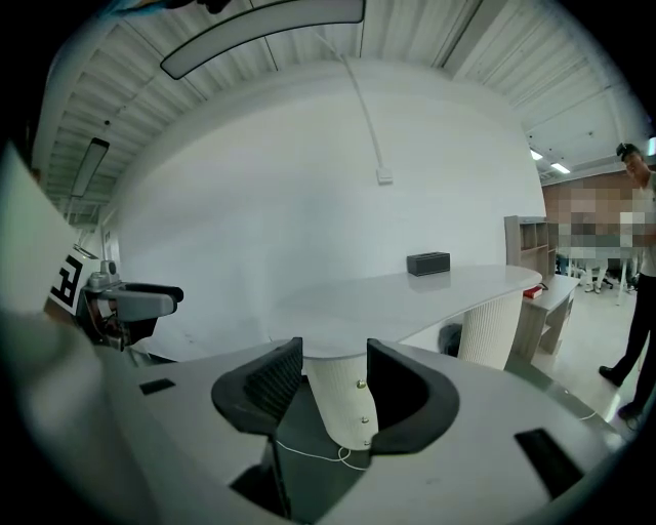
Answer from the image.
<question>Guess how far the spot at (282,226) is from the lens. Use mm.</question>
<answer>~890 mm.</answer>
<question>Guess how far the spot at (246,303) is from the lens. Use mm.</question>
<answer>~958 mm.</answer>
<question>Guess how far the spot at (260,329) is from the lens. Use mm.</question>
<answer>~976 mm.</answer>
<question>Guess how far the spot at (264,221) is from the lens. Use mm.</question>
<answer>~892 mm.</answer>
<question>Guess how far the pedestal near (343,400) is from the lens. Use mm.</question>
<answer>~416 mm.</answer>
